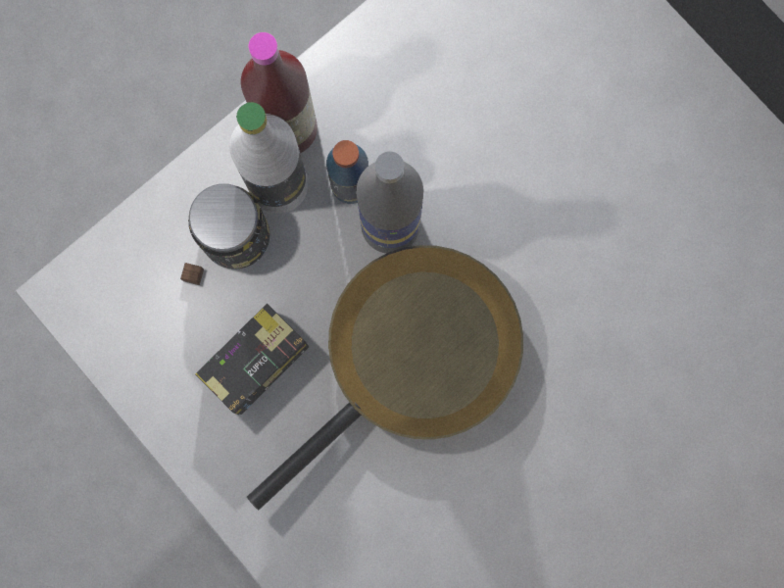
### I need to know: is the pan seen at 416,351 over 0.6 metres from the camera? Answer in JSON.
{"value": true}

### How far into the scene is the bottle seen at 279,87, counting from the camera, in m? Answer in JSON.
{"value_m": 1.31}

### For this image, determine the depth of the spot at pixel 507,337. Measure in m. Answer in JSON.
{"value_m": 1.47}

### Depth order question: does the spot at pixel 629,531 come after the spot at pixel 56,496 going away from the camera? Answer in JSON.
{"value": false}

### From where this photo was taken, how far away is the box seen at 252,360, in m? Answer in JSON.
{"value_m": 1.42}

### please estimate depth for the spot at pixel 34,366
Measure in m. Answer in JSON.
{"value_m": 2.31}

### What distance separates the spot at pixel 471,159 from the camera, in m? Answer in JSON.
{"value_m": 1.53}

